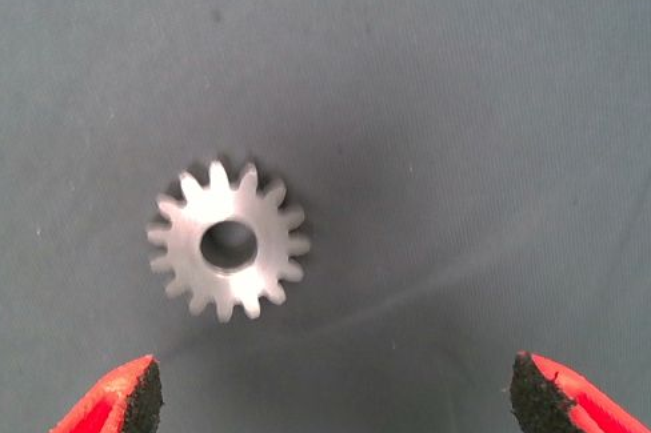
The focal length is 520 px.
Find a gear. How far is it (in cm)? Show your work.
Location: (239, 281)
Endpoints: (217, 161), (236, 303)
Apparent size = √((236 - 217)² + (303 - 161)²) = 143 px
Real size ≈ 3.8 cm
Distance = focal length · real size / apparent size = 520 · 3.8 / 143 = 13.8 cm
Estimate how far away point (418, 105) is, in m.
0.15
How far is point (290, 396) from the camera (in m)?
0.18
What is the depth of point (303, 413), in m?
0.18
